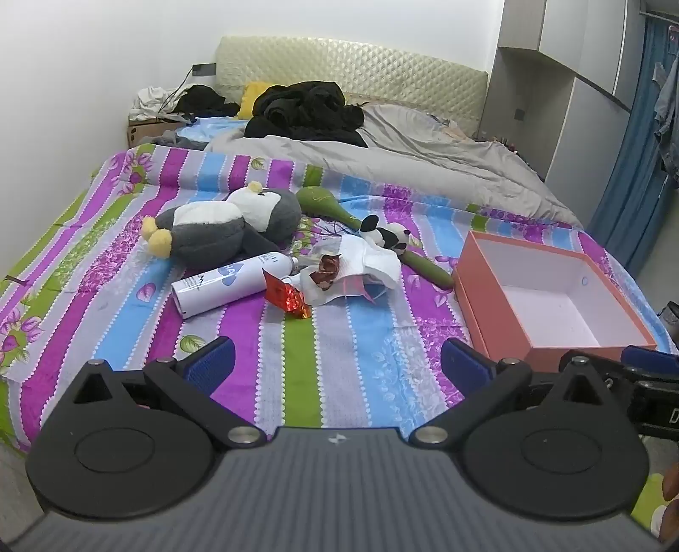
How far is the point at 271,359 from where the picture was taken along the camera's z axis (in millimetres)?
419

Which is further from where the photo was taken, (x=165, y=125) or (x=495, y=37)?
(x=495, y=37)

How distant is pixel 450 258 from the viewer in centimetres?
67.8

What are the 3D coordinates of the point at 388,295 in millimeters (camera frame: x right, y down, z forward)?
(89, 50, 568)

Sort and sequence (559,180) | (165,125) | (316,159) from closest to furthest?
(316,159) < (165,125) < (559,180)

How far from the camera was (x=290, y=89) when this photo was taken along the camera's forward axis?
1212 mm

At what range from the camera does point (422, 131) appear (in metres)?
1.207

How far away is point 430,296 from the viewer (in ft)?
1.927

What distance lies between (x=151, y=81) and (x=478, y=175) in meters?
2.000

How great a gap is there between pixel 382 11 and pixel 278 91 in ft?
3.573

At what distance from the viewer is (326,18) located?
1.580 m

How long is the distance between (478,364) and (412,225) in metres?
0.697

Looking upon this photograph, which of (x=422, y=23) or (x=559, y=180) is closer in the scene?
(x=422, y=23)

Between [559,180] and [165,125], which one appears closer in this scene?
[165,125]

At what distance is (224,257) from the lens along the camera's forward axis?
1.740 ft

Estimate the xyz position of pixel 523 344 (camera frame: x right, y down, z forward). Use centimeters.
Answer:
(23.1, 9.7, 34.1)

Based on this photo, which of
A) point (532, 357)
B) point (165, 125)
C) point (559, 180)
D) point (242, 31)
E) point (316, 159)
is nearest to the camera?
point (532, 357)

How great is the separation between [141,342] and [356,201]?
60.6 centimetres

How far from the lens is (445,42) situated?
1.673 metres

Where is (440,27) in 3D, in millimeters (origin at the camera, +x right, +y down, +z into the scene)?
(687, -1617, 1611)

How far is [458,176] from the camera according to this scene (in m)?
0.903

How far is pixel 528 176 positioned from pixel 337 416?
4.261ft

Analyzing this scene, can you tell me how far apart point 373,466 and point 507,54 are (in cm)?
250.2
